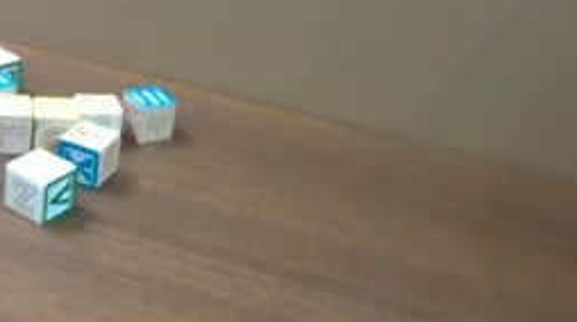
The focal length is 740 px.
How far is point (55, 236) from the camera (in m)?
0.42
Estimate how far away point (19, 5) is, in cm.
66.1
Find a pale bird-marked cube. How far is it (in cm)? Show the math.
Pixel: (39, 187)
Edge pixels: (40, 150), (40, 223)
Size in the image = 223 - 150 = 73 px
Real size ≈ 4.3 cm
Distance = focal length × real size / size in the image = 740 × 4.3 / 73 = 43.6 cm
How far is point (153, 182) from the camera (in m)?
0.50
